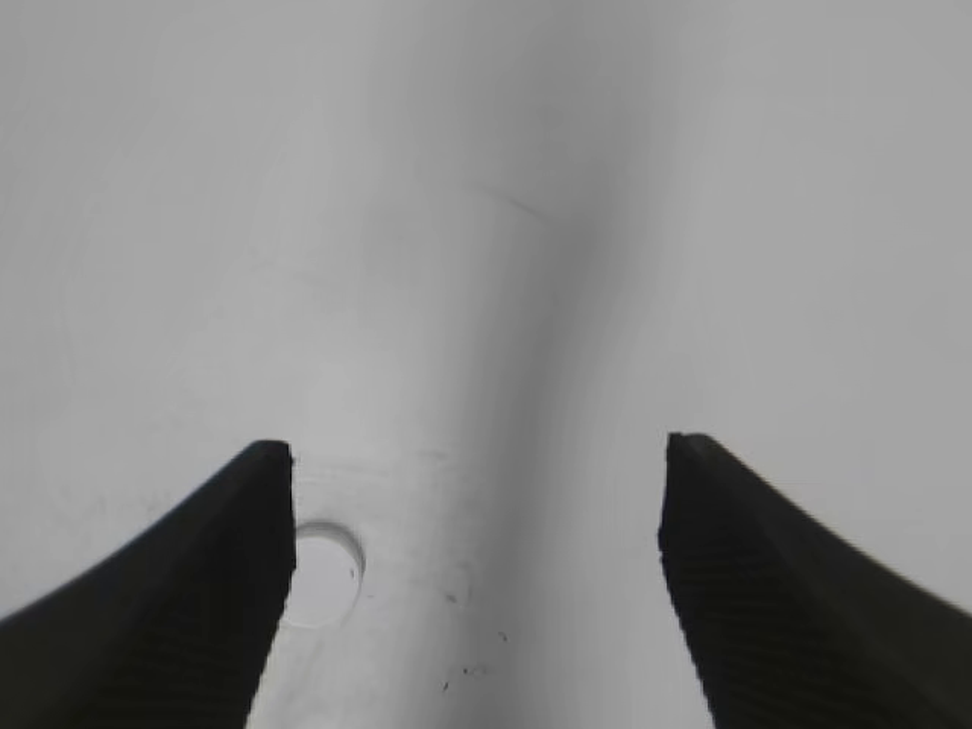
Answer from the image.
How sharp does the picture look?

Rather soft and blurry

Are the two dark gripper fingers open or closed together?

The gripper fingers are open, with a wide gap between them.

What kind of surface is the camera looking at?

A plain, pale surface with a few dark marks

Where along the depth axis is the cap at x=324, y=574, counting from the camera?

31.6 cm

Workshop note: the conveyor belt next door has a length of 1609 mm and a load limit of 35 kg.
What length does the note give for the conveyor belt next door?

The note gives the conveyor belt's length as 1609 mm.

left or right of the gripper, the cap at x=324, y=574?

Left

